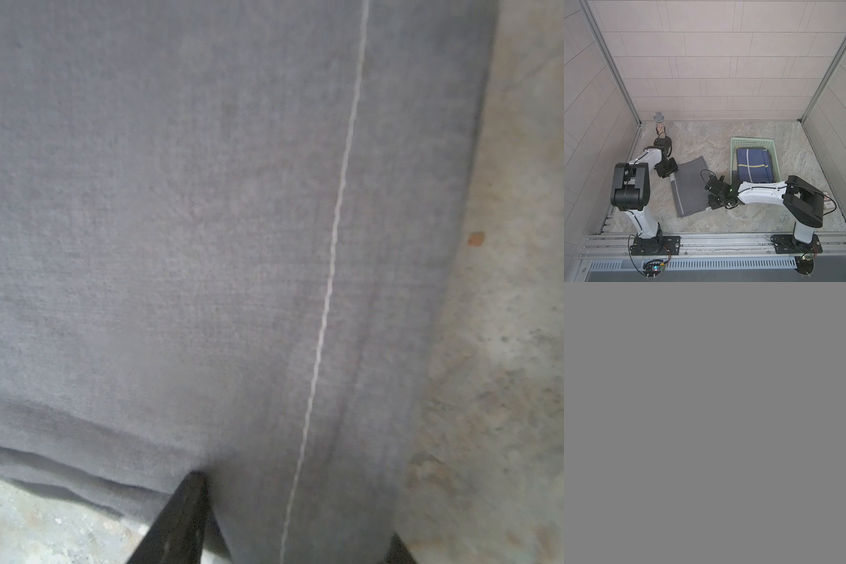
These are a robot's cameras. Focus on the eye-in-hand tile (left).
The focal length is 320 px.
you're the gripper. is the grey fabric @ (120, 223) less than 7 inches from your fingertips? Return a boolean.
True
